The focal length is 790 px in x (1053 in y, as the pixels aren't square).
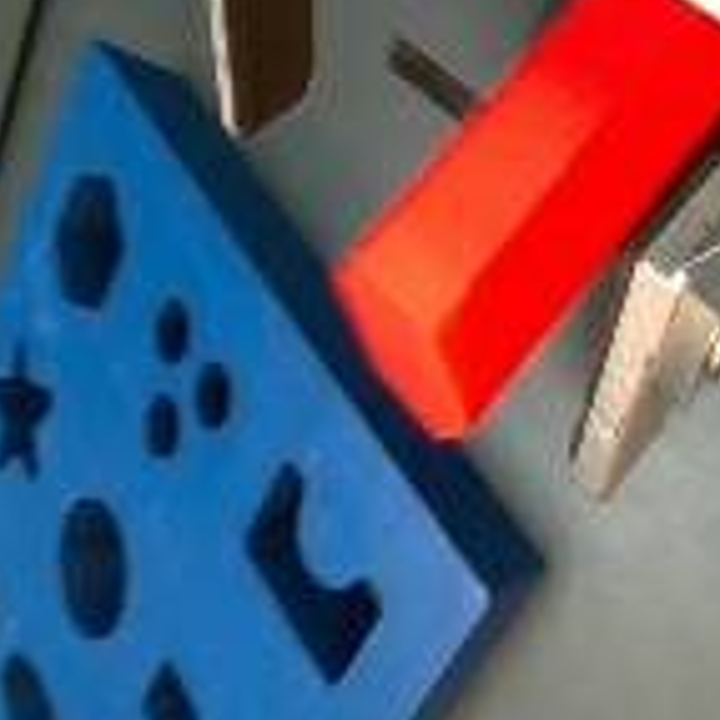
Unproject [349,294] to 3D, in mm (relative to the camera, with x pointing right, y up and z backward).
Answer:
(-2, 10, -171)

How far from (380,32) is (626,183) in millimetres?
155

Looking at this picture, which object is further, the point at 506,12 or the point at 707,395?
the point at 506,12

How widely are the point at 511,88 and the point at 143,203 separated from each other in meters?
0.171

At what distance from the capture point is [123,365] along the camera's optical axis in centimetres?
30.3

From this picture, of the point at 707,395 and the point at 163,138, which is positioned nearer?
the point at 707,395

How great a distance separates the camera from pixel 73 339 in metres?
0.319

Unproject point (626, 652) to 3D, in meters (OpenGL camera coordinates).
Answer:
(0.086, -0.070, -0.249)

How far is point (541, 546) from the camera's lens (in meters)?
0.265

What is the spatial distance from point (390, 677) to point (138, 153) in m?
0.172

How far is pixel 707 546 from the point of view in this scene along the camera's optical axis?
237 millimetres

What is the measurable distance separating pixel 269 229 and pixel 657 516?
0.158 m

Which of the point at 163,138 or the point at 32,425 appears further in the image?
the point at 32,425

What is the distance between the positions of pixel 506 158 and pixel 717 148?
10.3cm

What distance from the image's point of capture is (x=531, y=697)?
26.5 cm

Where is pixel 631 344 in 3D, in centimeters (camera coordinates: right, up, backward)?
(3.9, 0.2, -11.4)

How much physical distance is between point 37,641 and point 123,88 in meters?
0.175

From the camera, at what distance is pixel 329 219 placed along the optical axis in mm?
313

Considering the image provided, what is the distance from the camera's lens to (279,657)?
0.261 metres

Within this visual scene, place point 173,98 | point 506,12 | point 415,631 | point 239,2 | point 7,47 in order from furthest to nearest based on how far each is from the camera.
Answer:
point 7,47, point 173,98, point 506,12, point 415,631, point 239,2

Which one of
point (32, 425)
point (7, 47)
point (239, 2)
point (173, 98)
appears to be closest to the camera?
point (239, 2)

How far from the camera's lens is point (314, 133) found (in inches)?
12.52

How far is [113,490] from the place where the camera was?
30.6cm
